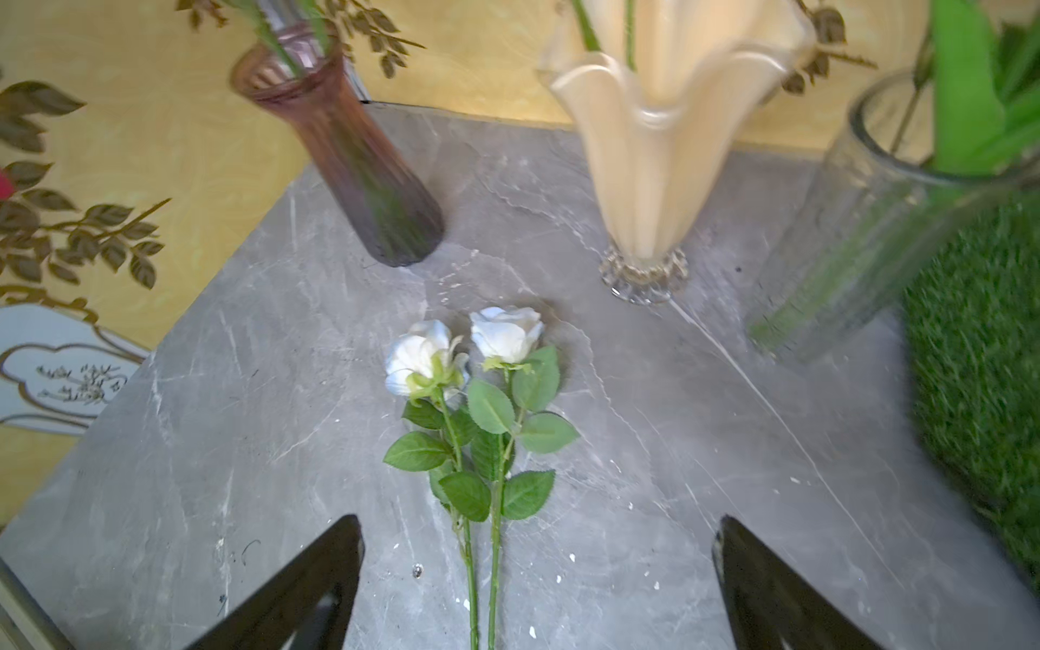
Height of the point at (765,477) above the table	0.000 m.
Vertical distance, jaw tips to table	0.233 m.
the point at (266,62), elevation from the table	0.208 m.
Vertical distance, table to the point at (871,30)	0.102 m.
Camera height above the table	0.339 m.
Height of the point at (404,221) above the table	0.061 m.
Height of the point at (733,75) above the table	0.220 m.
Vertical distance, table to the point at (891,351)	0.000 m.
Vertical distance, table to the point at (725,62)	0.227 m.
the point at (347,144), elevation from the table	0.151 m.
